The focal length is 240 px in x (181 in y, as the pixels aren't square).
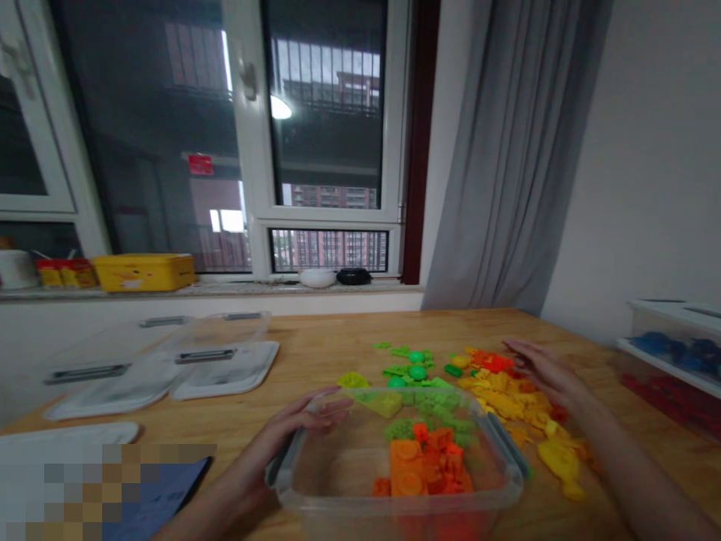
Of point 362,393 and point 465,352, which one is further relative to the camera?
point 465,352

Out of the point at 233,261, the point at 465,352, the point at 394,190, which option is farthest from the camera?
the point at 233,261

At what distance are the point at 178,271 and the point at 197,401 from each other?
62.0 cm

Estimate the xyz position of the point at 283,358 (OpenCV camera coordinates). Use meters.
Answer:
(-0.194, 0.303, 0.651)

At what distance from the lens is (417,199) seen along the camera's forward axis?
91.1cm

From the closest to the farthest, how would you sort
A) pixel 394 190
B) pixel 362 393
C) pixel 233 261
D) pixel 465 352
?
1. pixel 362 393
2. pixel 465 352
3. pixel 394 190
4. pixel 233 261

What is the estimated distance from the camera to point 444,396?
0.447m

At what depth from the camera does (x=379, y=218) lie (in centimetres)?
104.5

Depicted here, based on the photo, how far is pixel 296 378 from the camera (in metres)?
0.550

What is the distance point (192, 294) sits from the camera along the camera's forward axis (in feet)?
2.939

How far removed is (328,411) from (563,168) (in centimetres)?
120.5

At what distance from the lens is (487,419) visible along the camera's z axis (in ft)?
0.939

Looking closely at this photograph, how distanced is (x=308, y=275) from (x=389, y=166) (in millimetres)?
675

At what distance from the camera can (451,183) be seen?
2.804 feet

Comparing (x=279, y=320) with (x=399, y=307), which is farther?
(x=399, y=307)

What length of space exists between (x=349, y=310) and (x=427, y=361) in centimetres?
44.7

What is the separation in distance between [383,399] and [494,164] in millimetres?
997

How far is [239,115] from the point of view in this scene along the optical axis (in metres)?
0.900

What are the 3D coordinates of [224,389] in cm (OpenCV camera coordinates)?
(-27.2, 32.2, 52.5)

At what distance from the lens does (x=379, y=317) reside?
0.958m

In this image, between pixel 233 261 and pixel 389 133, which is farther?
pixel 233 261

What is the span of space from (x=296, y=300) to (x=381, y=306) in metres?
0.337

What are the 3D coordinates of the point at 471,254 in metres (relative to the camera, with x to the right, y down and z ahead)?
(0.443, -0.088, 0.912)
